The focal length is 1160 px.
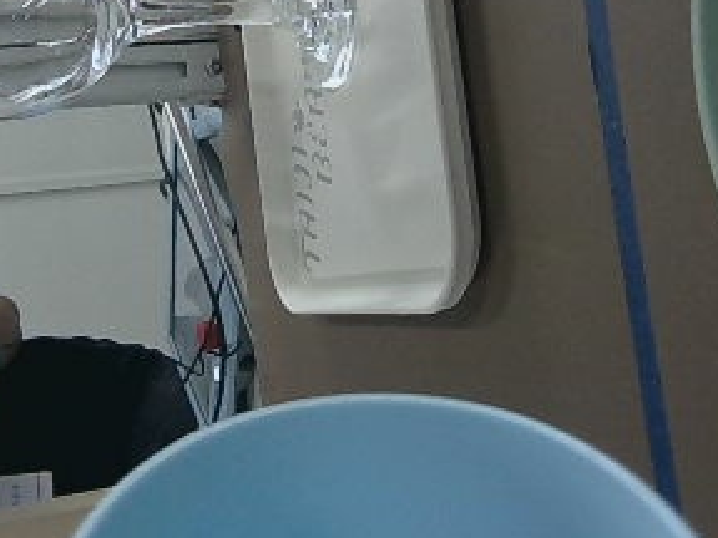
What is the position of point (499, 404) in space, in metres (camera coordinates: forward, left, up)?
(0.400, -0.047, -0.045)

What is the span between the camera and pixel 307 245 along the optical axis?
0.56 metres

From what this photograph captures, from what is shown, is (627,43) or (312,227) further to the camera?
(312,227)

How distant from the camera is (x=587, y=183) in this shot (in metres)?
0.33

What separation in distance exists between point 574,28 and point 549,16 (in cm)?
1.4

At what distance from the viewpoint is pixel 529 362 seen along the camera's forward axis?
14.83 inches

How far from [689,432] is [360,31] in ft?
0.76

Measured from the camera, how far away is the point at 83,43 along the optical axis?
0.46m

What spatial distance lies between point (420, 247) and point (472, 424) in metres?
0.26

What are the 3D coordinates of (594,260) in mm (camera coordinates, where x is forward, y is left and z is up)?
(333, -66, 3)

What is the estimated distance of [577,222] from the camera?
339mm

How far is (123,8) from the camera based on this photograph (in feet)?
1.52

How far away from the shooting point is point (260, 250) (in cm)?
65.1

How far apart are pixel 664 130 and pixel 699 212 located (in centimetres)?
2.3

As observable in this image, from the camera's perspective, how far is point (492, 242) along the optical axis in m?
0.39

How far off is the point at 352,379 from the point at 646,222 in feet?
0.82

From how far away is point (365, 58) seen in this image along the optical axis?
18.46 inches

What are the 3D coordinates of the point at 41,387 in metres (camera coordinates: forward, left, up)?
(1.499, 0.411, -0.153)

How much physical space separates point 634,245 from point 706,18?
13.4 centimetres
